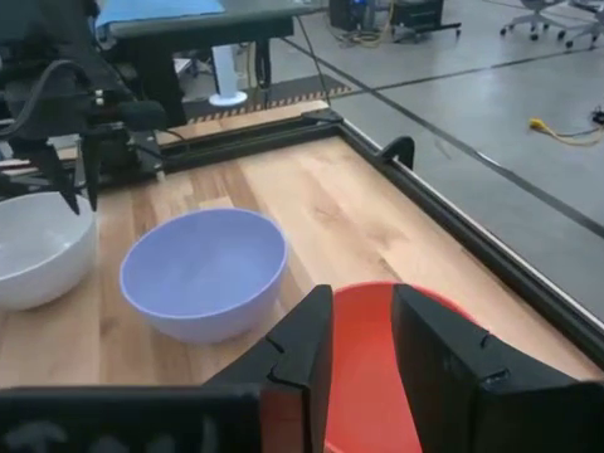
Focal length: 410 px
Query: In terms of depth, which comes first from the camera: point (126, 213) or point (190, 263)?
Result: Point (190, 263).
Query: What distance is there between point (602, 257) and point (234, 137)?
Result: Roughly 166.2 centimeters.
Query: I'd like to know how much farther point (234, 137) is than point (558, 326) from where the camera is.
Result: Roughly 34.4 centimeters.
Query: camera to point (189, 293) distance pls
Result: Roughly 42.5 centimeters.
